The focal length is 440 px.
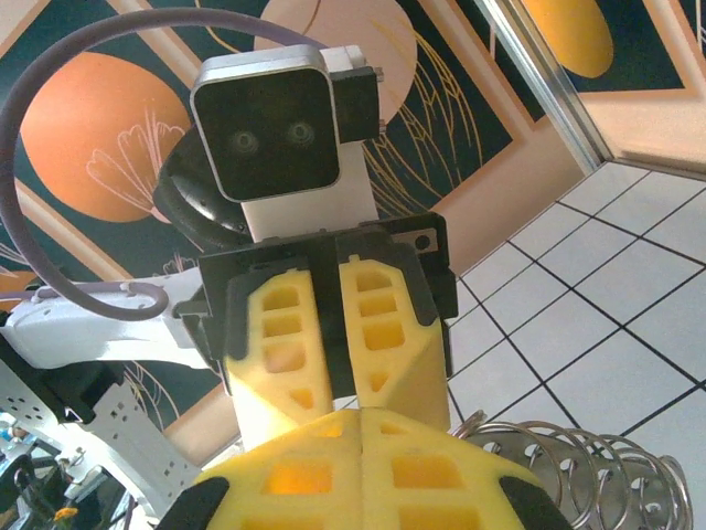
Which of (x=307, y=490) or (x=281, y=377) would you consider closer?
(x=307, y=490)

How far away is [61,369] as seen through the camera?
15.03 inches

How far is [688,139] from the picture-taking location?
21.12 inches

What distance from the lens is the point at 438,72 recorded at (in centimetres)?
69.2

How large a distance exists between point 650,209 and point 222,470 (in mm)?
637

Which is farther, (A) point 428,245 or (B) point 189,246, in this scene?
(B) point 189,246

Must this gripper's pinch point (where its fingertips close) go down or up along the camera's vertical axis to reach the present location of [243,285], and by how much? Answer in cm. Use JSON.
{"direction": "up", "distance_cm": 2.9}

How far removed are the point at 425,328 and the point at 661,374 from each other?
38.5cm

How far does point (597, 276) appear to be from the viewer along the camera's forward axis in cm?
53.0

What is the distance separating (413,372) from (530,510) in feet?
0.17

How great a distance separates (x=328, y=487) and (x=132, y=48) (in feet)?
2.48

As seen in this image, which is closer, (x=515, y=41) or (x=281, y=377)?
(x=281, y=377)

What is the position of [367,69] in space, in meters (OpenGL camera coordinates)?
(0.005, 0.065, -0.141)

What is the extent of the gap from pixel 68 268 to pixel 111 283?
52.3 cm

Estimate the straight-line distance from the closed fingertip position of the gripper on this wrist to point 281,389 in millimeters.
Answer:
24

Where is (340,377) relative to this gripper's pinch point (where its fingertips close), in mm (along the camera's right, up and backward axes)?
(-7, -9, -81)

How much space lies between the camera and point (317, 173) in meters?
0.15

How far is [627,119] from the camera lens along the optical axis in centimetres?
61.9

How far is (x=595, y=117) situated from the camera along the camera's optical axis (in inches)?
27.07

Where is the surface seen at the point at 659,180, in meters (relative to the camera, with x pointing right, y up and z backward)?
(0.410, 0.119, -0.577)

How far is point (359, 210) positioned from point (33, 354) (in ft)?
1.07

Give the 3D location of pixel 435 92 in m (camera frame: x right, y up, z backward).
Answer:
(0.134, 0.287, -0.703)

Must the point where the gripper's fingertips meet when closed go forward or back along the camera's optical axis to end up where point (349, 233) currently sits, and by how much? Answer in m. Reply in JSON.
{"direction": "forward", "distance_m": 0.065}

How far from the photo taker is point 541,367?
1.610 ft

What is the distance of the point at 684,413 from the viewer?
1.159ft

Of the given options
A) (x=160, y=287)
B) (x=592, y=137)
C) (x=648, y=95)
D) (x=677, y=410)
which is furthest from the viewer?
(x=592, y=137)

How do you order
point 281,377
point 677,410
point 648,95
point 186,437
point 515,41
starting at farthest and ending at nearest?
point 186,437
point 515,41
point 648,95
point 677,410
point 281,377
